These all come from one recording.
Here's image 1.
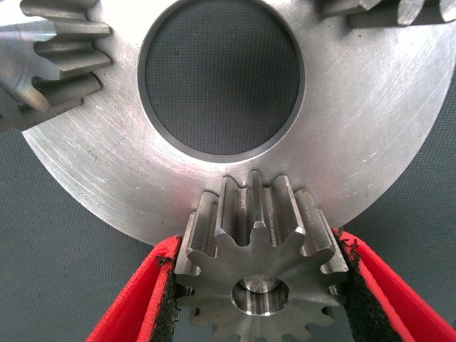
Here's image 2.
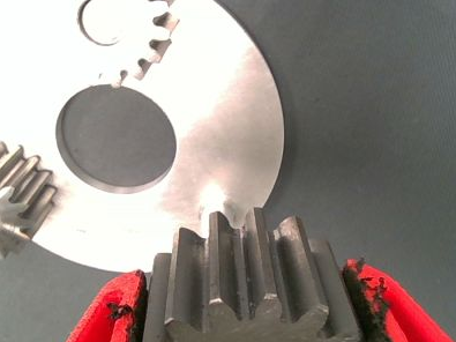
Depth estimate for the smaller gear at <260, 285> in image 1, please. 8.3 centimeters
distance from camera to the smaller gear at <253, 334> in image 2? 7.4 centimeters
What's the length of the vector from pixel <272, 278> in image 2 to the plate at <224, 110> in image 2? 10.7 centimeters
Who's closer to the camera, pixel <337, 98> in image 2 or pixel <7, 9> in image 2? Pixel <7, 9> in image 2
